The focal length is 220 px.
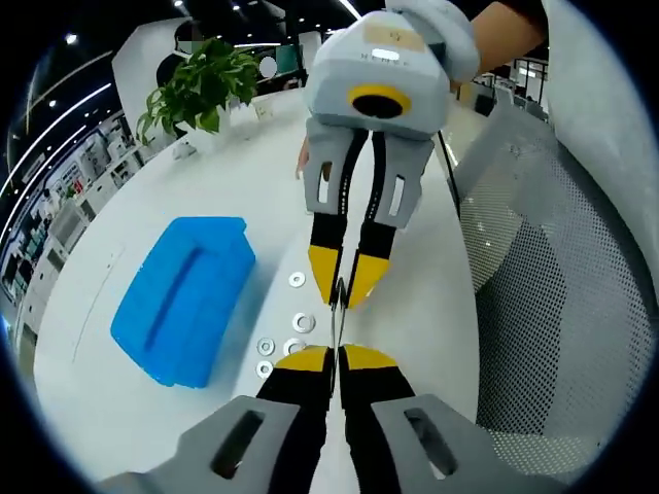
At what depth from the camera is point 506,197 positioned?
0.259m

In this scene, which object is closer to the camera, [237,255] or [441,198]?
[237,255]

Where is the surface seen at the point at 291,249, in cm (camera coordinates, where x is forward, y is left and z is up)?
(23.6, 4.6, 0.0)

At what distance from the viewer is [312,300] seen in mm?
194

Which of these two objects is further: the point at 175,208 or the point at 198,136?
the point at 198,136

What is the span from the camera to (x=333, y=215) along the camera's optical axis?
0.138 metres

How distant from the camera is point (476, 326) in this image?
0.506 feet

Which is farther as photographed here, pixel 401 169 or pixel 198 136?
pixel 198 136

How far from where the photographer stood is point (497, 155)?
0.214 metres

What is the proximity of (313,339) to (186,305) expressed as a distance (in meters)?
0.149

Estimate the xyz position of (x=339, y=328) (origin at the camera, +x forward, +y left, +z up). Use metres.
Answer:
(0.173, -0.005, -0.066)

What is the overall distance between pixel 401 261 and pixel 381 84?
0.170m

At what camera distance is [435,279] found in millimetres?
192

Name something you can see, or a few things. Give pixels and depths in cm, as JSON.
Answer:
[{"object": "container", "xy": [183, 298], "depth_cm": 20.1}, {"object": "potted plant", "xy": [201, 86], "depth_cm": 31.9}]

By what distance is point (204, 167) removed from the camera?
450 mm

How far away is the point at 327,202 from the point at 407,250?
0.389ft

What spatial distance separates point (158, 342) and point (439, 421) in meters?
0.260

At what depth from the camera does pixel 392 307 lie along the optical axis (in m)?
0.180
